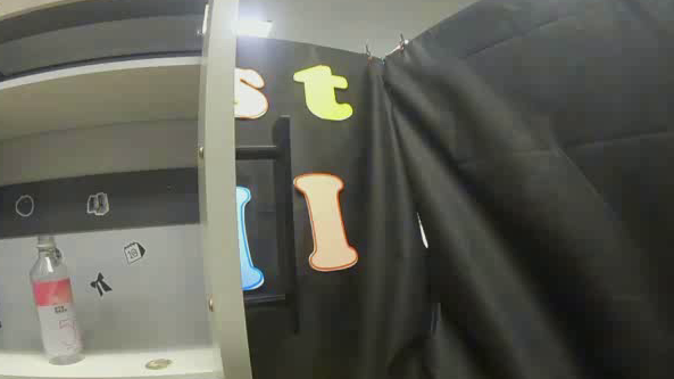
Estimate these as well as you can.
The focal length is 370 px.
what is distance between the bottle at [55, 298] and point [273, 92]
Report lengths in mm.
Approx. 929 millimeters.
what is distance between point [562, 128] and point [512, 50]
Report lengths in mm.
Approx. 314 millimeters.
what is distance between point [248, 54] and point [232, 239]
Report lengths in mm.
Approx. 1139 millimeters.
